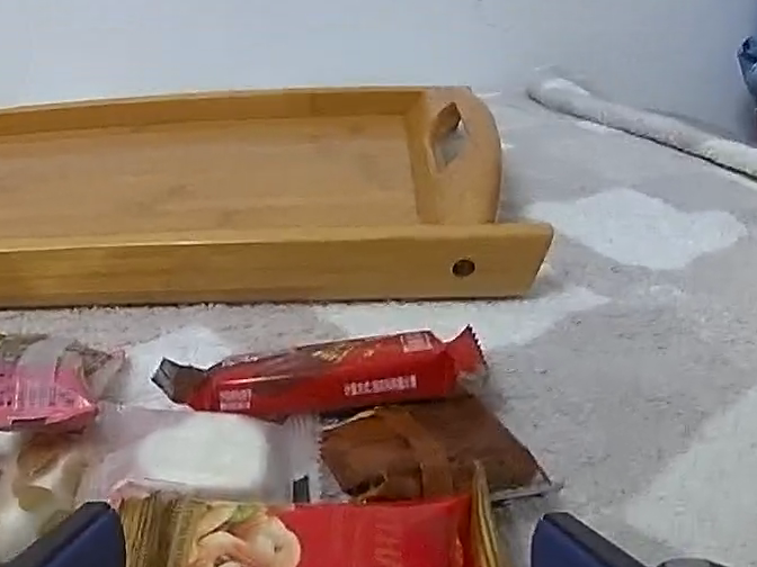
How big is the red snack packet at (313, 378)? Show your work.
Physical size ≈ 9.0 cm
Edges: (168, 395), (483, 359)
Apparent size = √((483 - 168)² + (395 - 359)²) = 317 px
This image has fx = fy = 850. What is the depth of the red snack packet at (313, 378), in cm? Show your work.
Distance = focal length · physical size / apparent size = 850 · 9.0 / 317 = 24.1 cm
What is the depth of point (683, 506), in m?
0.206
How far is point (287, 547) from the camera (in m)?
0.160
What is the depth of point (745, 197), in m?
0.410
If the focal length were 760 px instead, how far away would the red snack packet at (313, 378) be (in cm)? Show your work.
Distance = focal length · physical size / apparent size = 760 · 9.0 / 317 = 21.6 cm
